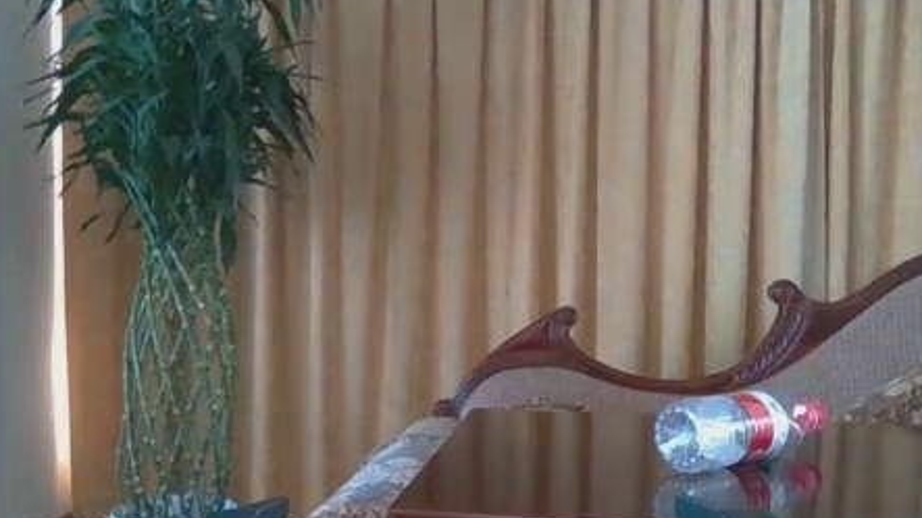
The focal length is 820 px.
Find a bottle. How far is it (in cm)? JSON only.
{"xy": [719, 431], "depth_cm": 70.0}
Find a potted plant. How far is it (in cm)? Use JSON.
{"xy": [173, 84], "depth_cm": 202.6}
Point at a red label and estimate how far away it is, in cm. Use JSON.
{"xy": [760, 421], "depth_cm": 72.5}
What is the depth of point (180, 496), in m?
2.23
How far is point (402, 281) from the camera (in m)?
2.79
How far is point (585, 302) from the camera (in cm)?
269.3
